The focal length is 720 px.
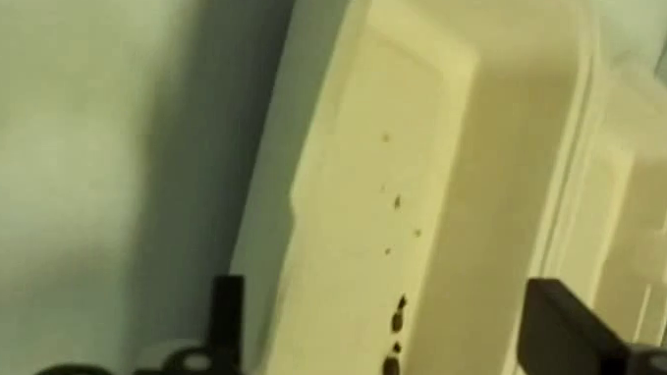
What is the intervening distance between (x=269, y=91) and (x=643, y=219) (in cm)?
26.3

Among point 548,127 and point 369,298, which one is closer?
point 369,298

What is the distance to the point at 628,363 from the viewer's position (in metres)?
0.129

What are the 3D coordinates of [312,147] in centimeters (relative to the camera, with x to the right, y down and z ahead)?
(-0.5, -0.9, 16.8)

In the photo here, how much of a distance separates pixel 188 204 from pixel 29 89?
0.056 metres

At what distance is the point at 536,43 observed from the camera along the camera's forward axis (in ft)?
0.954

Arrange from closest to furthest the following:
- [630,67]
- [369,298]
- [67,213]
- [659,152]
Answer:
[67,213] < [369,298] < [630,67] < [659,152]

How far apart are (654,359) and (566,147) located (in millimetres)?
171

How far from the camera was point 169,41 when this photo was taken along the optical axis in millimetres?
193

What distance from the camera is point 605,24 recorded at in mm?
371

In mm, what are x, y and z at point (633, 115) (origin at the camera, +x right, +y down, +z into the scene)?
(138, -33, 357)

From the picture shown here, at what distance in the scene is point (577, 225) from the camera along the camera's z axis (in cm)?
37.6

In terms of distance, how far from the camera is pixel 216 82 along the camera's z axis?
0.674 feet

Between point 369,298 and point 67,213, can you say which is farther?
point 369,298

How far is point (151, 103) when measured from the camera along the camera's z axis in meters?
0.191

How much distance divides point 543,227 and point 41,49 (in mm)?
197

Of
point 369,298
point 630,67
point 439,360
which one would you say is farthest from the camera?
point 630,67

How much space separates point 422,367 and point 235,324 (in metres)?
0.173

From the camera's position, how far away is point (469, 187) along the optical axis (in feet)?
0.975

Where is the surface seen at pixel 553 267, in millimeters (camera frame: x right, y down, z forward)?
(86, 32, 295)

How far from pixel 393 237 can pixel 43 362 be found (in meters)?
0.140

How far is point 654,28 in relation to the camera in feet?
1.352

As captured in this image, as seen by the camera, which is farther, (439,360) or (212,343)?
(439,360)
